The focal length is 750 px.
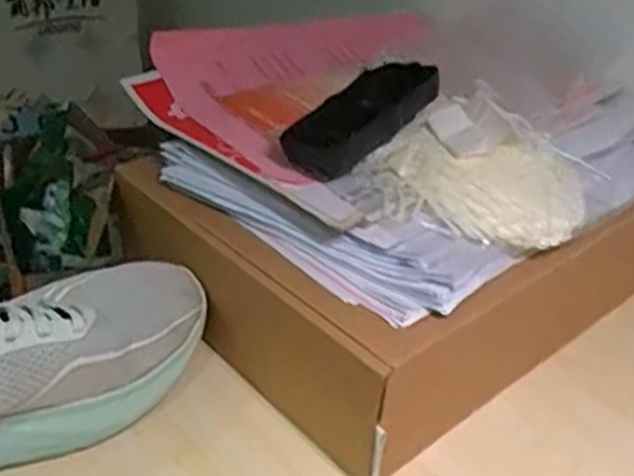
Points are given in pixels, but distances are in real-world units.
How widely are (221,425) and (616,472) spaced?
0.226 meters

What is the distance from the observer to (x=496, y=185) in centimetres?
44.4

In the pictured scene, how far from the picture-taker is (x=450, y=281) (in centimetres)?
38.9

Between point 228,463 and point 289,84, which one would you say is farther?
point 289,84

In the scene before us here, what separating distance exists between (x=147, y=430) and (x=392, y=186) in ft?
0.650

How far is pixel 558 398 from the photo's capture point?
0.469m

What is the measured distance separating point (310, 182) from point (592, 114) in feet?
0.810

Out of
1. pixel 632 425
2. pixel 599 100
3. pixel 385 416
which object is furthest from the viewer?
pixel 599 100

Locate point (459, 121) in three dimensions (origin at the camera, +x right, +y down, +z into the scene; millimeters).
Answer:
(89, -73, 471)

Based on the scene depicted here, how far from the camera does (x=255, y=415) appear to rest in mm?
439

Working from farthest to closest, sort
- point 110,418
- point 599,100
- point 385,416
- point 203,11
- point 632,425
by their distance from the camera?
point 203,11
point 599,100
point 632,425
point 110,418
point 385,416

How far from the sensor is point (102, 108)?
98.8cm

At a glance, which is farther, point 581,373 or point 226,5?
point 226,5

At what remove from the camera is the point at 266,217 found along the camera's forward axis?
1.447 feet

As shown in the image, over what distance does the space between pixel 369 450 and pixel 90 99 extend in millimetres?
732

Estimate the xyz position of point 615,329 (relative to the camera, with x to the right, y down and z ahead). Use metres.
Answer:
(0.208, 0.063, 0.525)

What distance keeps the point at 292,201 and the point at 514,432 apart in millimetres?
188

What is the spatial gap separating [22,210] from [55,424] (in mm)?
401

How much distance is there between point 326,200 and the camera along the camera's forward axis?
433mm

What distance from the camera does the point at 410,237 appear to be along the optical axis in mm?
413

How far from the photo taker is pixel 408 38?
0.632 metres

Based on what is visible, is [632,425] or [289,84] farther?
[289,84]

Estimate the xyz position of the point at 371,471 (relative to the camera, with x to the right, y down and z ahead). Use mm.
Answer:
(28, 122, 390)
